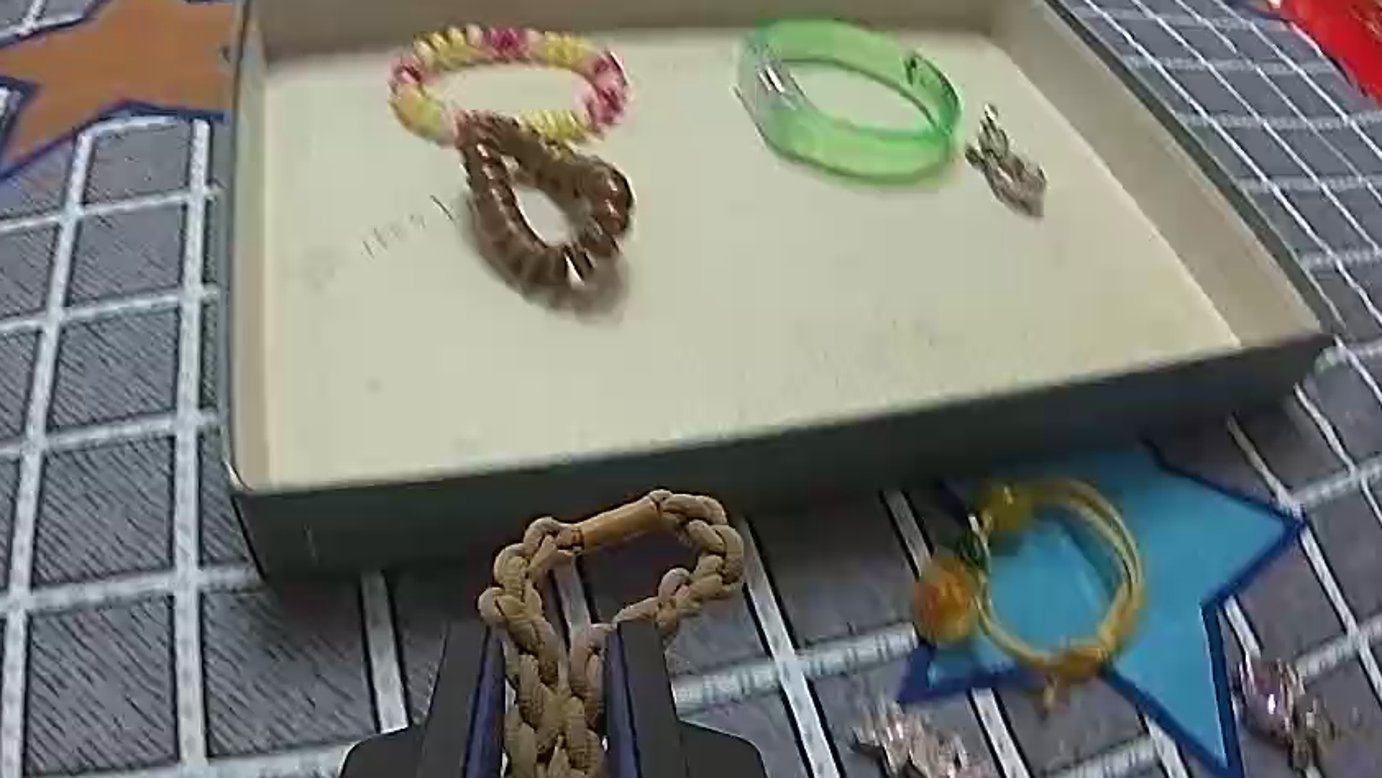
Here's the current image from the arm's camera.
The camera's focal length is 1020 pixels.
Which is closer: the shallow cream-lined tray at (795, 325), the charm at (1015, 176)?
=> The nearer one is the shallow cream-lined tray.
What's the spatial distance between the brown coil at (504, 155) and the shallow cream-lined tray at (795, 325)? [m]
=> ~0.093 m
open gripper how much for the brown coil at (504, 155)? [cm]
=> About 4.3 cm across.
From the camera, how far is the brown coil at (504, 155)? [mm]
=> The camera is 277 mm from the brown coil at (504, 155).
